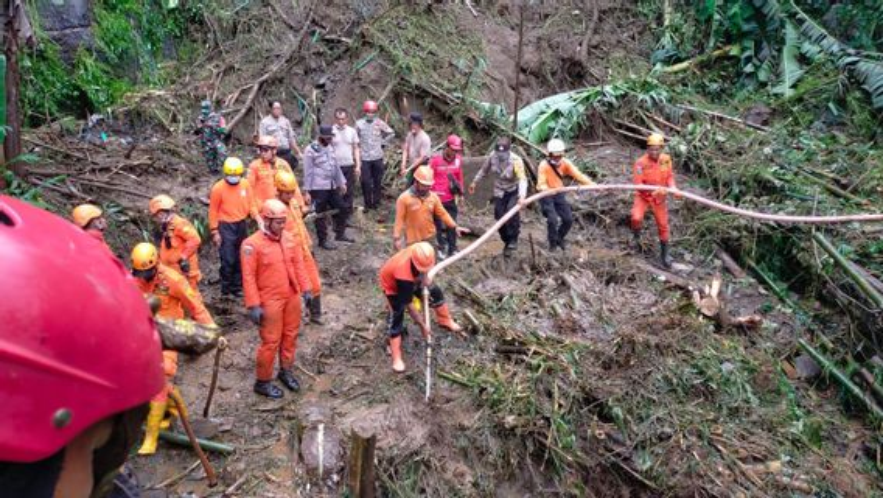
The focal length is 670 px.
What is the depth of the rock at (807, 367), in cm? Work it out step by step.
Edge pixels: (794, 368), (820, 368)
Actual size ~ 29.7 cm
Size in the image = 820 - 794 = 26 px
Distance from the camera = focal length * actual size / size in the image = 670 * 29.7 / 26 = 765.3 cm
